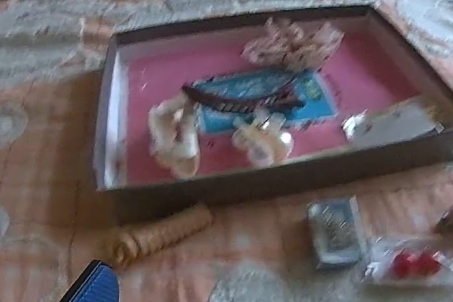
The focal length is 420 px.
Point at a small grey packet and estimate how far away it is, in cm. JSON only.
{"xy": [335, 231], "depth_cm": 27.2}
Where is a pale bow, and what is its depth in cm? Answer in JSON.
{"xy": [290, 41], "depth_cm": 42.8}
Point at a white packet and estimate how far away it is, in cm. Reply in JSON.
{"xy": [392, 122], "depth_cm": 33.4}
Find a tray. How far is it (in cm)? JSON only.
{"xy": [286, 187], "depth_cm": 30.2}
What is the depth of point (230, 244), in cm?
27.8
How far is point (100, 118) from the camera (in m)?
0.31
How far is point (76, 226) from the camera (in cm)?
27.8
